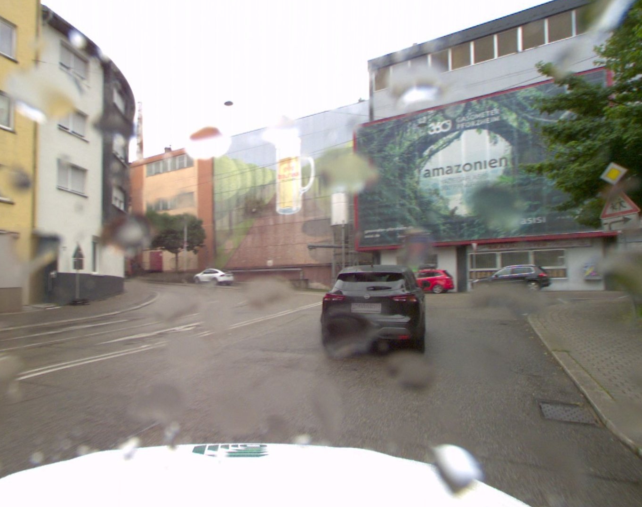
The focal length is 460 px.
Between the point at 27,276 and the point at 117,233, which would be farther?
the point at 117,233

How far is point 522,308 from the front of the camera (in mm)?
15626

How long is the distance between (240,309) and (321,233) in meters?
31.7

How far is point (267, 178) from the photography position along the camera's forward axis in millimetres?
52053

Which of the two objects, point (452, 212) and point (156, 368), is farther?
point (452, 212)

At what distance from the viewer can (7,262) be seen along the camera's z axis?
53.9 feet

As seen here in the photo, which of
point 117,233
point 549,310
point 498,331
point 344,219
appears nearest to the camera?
point 498,331

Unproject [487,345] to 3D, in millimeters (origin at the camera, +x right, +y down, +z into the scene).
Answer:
(2994, 1736, 9421)

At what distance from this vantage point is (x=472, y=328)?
11924 millimetres

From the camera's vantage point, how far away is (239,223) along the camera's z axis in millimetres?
53394

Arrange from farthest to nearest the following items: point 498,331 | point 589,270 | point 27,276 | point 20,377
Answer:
point 589,270 > point 27,276 > point 498,331 > point 20,377

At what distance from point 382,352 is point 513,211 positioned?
27651 millimetres

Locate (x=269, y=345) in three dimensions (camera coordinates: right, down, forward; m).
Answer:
(-1.06, 1.80, 8.93)

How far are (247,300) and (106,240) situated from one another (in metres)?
8.74

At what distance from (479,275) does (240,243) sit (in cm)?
2763

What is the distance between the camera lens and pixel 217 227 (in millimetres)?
54995

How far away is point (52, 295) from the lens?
736 inches

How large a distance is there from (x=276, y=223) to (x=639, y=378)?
4563 centimetres

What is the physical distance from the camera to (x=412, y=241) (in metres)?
32.4

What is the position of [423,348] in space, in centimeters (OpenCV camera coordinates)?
(158, 155, 796)

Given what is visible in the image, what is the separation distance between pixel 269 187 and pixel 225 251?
9.41 meters

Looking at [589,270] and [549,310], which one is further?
[589,270]

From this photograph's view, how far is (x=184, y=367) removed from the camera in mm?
6863
